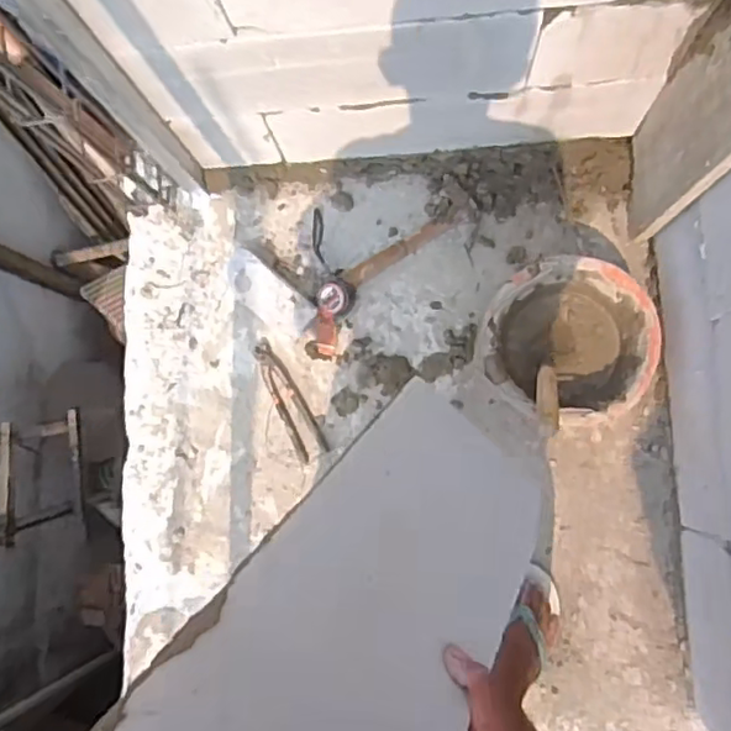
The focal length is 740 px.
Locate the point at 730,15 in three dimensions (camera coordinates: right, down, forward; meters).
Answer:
(0.420, -0.403, 0.856)

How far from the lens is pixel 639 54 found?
1012 millimetres

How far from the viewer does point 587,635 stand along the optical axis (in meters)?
1.230

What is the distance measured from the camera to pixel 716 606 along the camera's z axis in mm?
1056

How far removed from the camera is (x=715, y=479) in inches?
40.93

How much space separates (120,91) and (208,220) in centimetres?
37.4

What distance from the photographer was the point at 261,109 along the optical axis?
1.107m

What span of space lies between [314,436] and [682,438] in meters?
0.602

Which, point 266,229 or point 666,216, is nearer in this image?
point 666,216

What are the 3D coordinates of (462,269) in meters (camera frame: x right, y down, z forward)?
(0.172, -0.169, 1.315)

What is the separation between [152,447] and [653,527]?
2.871 ft

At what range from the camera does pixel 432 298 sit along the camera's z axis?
1.313m

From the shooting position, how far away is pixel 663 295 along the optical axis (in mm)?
1214

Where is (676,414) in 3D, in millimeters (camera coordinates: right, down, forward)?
(494, 78, 1182)

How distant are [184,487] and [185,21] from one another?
0.770 meters

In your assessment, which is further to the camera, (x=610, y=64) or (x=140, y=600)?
(x=140, y=600)

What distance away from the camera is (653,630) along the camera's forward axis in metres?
1.221

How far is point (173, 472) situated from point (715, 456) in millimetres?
881

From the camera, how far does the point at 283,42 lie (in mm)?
922

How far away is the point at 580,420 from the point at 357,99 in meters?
0.574
